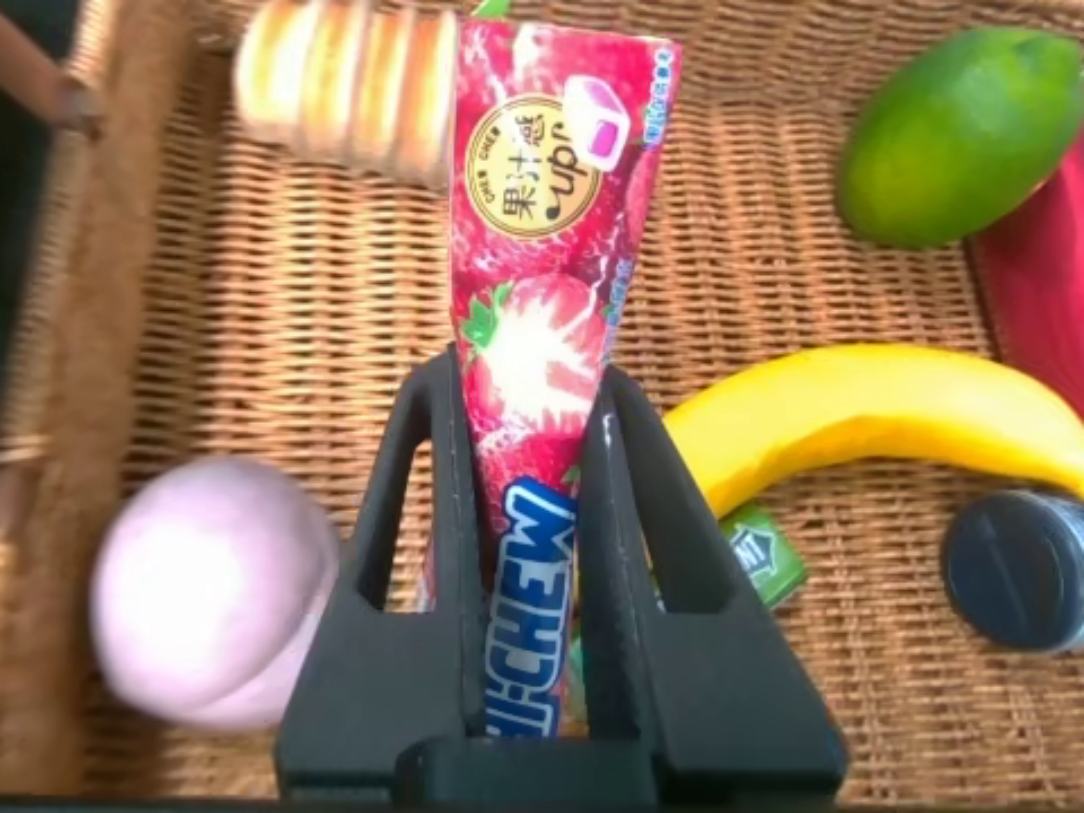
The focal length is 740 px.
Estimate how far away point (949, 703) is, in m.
0.237
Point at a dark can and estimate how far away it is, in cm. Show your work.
Position in the image: (1067, 572)
Edges: (1064, 497), (1064, 649)
Apparent span = 649 − 497 = 152 px
True span ≈ 4.4 cm
Distance from the camera = focal length × true span / apparent span = 740 × 4.4 / 152 = 21.4 cm
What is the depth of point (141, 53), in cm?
23.0
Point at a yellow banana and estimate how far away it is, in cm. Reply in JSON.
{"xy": [895, 418], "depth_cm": 22.6}
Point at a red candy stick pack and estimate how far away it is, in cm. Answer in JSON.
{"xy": [538, 269], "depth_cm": 9.9}
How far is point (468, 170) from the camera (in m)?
0.098
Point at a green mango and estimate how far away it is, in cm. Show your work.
Position in the image: (965, 132)
Edges: (909, 61), (1016, 209)
Apparent span = √((1016 − 909)² + (209 − 61)²) = 183 px
True span ≈ 6.3 cm
Distance from the camera = focal length × true span / apparent span = 740 × 6.3 / 183 = 25.5 cm
